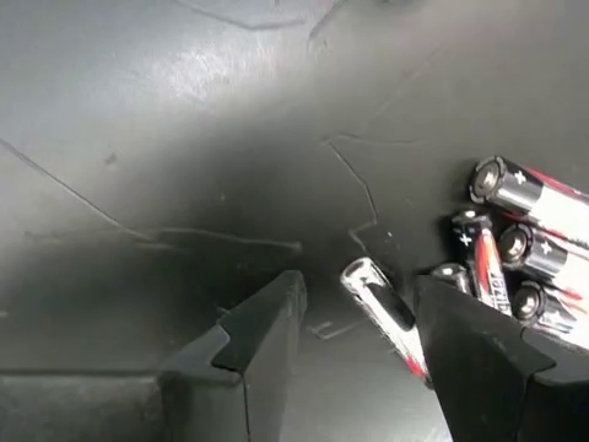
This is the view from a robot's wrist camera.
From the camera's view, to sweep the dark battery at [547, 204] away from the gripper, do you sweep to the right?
Yes
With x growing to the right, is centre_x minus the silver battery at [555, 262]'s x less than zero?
Yes
